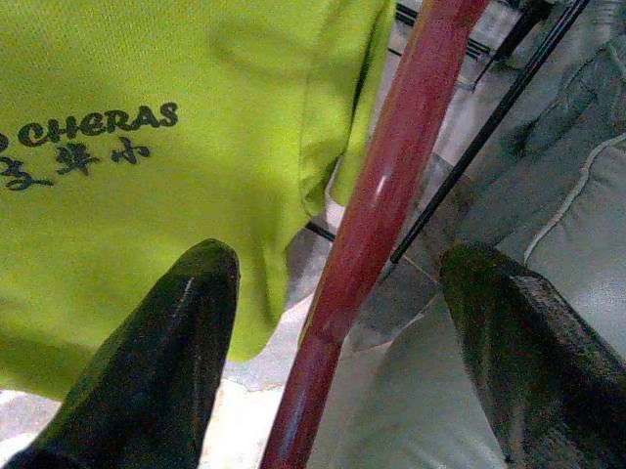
(1) I want the one farther from the camera, pixel [97, 382] or pixel [459, 307].
Solution: pixel [459, 307]
(2) Please tell me whether pixel [423, 64] or pixel [45, 150] is farther from the camera.
Solution: That would be pixel [45, 150].
(3) Tell me how far into the scene pixel [519, 334] sits, measured from the camera.
Solution: It's roughly 2.7 inches from the lens.
(4) Pixel [132, 34] — depth?
Solution: Estimated at 6.6 inches.
(5) I want to know how far pixel [45, 150] is from pixel [423, 64].
Solution: Around 7.7 inches, point to point.
(6) distance camera pixel [140, 14]
Solution: Approximately 6.4 inches.
(7) how far away is pixel [459, 307] from pixel [97, 382]
Solution: Straight line: 3.0 inches.
(8) Kindly provide the distance between pixel [140, 14] and pixel [519, 334].
Solution: My estimate is 7.0 inches.
